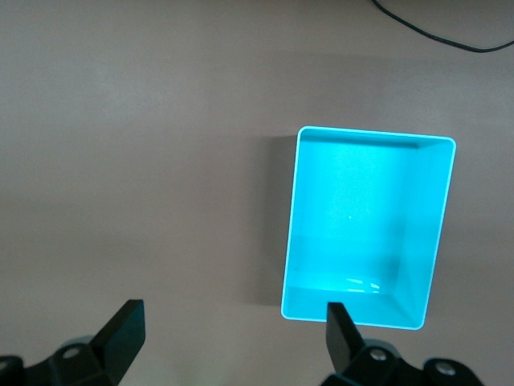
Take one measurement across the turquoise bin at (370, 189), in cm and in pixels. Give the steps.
True size ≈ 24.1 cm
Edges: (290, 220), (439, 235)
Apparent size = √((439 − 290)² + (235 − 220)²) = 150 px
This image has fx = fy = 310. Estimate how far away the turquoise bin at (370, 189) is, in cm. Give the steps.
Distance = focal length × true size / apparent size = 310 × 24.1 / 150 = 49.8 cm
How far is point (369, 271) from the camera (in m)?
0.579
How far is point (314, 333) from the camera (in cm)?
60.0
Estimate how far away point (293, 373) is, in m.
0.615
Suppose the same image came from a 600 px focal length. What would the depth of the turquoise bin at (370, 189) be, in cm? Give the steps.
Distance = focal length × true size / apparent size = 600 × 24.1 / 150 = 96.4 cm
